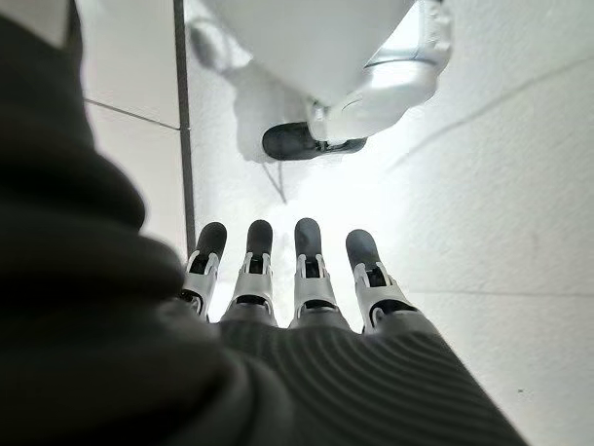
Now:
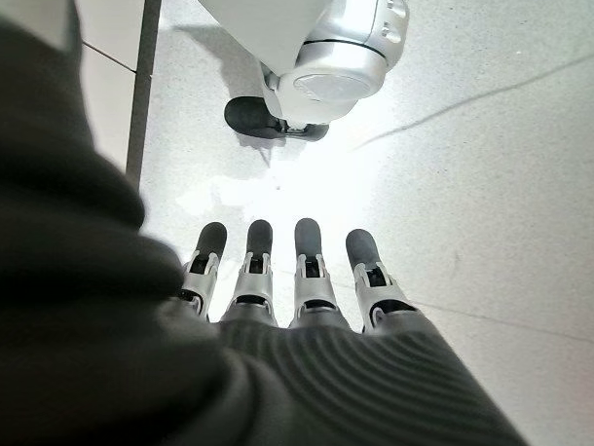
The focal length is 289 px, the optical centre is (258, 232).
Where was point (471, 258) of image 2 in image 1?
[551, 234]
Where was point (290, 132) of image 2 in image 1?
[329, 149]
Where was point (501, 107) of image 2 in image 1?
[543, 74]
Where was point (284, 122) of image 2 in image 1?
[325, 142]
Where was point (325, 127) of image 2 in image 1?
[363, 139]
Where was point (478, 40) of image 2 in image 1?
[502, 15]
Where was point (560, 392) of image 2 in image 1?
out of view
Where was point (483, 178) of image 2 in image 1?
[543, 149]
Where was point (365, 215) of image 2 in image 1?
[424, 213]
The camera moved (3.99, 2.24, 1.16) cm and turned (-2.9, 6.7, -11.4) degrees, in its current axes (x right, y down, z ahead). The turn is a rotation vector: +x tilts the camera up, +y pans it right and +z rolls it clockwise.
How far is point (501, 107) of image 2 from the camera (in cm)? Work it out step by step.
In image 1: (543, 74)
Lens distortion: too large to triangulate
Depth: about 48.7 cm
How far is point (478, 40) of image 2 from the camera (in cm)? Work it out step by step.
In image 1: (502, 15)
Lens distortion: too large to triangulate
Depth: about 47.3 cm
